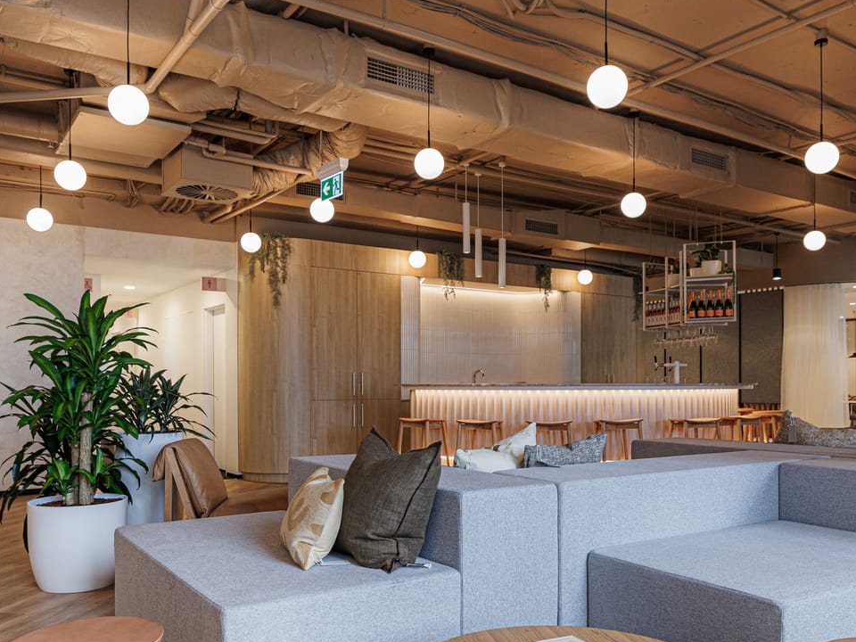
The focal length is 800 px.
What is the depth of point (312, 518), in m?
2.979
